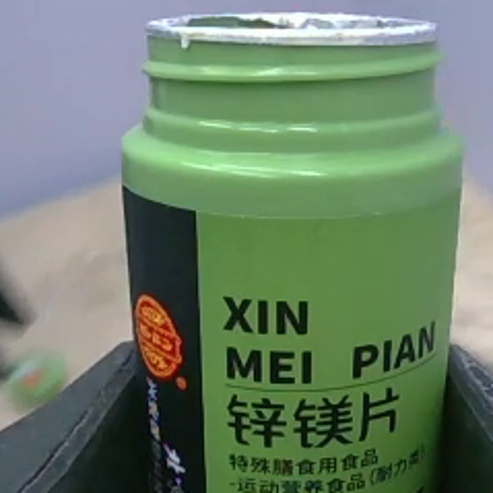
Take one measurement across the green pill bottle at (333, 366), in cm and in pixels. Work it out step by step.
Physical size ≈ 4.4 cm
Edges: (141, 366), (444, 366)
Size in the image = 444 - 141 = 303 px
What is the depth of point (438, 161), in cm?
10.4
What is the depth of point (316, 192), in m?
0.10
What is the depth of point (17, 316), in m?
0.57
